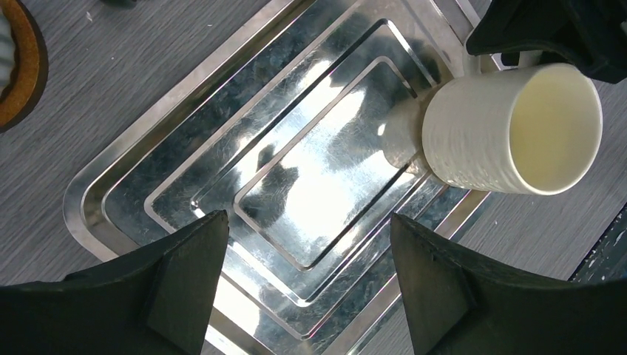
Check whether the cup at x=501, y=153 sits less than 7 centimeters away from the jaw tips. -> no
